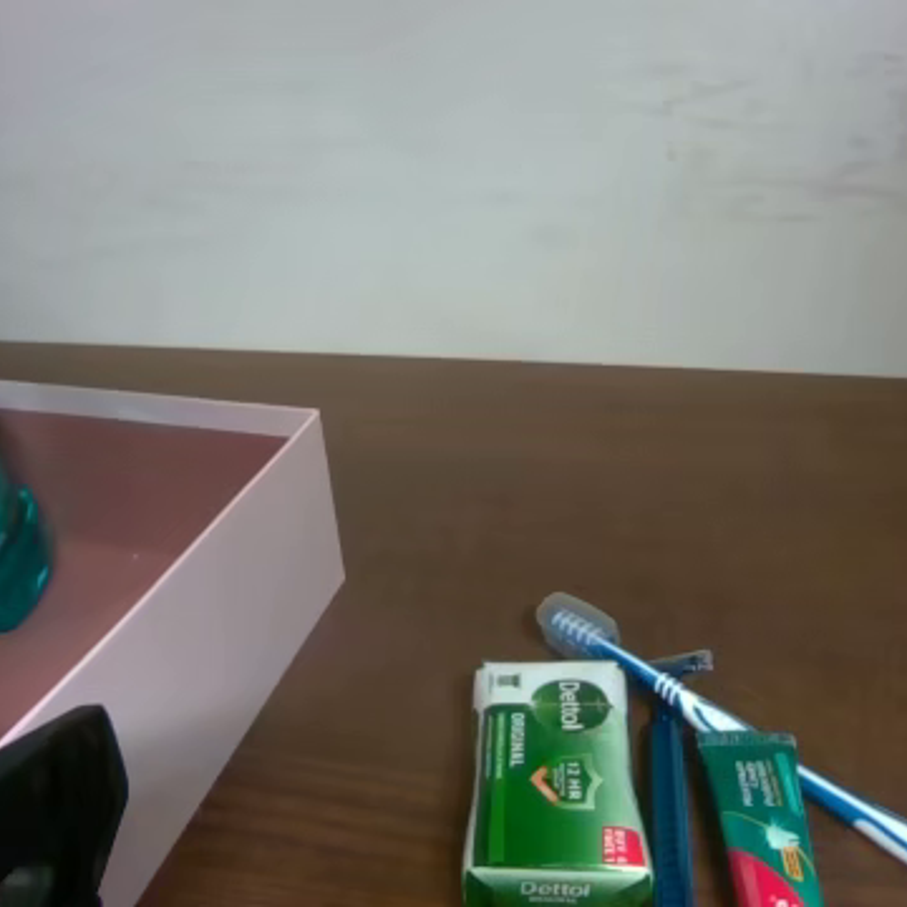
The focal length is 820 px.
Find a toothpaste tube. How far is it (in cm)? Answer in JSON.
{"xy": [749, 757], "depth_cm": 28.1}
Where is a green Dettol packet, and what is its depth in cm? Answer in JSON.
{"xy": [558, 852], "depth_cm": 23.7}
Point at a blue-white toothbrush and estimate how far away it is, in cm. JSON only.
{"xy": [580, 631], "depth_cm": 33.3}
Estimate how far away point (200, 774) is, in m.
0.286
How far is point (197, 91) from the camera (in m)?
0.574
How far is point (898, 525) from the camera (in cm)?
43.6
